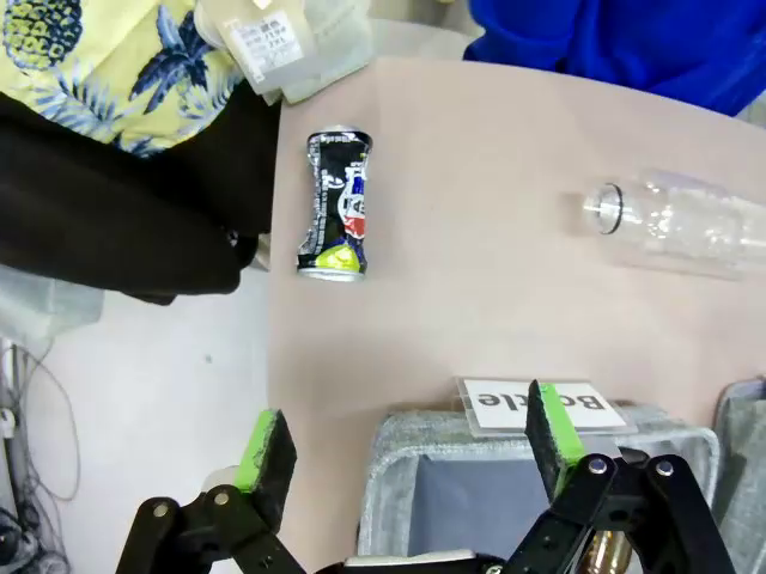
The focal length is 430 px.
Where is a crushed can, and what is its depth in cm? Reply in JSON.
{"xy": [336, 207], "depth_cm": 29.8}
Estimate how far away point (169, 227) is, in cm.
40.4
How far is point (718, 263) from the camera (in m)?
0.352
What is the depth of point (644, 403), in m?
0.340
